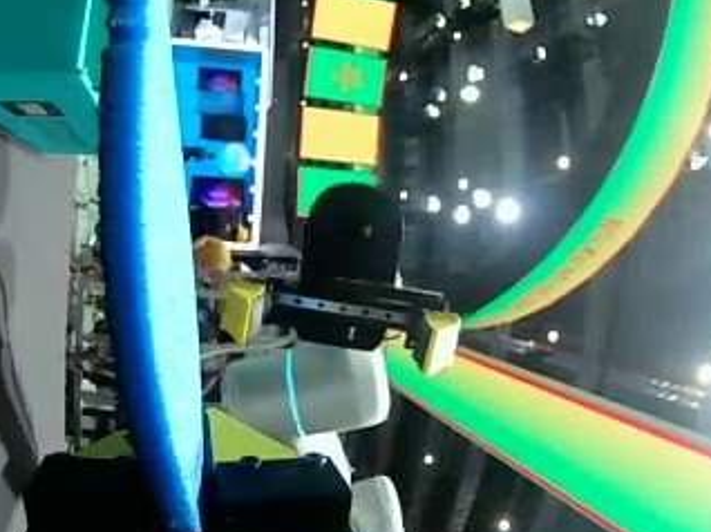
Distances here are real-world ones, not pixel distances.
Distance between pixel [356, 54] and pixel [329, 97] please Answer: 78.8 centimetres
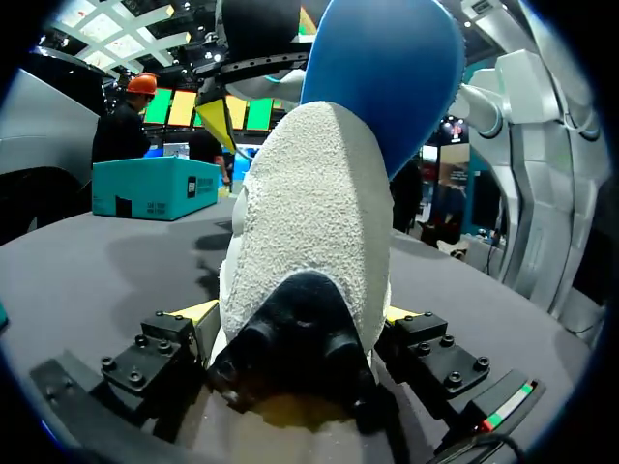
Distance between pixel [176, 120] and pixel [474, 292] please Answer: 657.3 centimetres
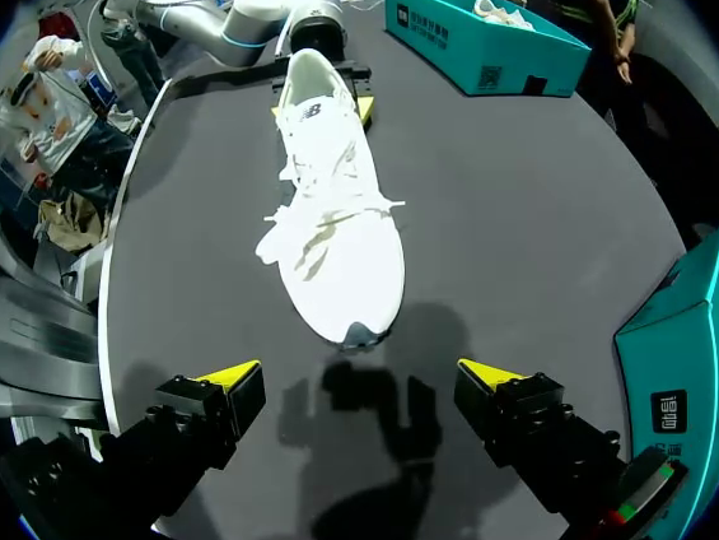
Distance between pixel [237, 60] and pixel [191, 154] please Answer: 20.7 centimetres
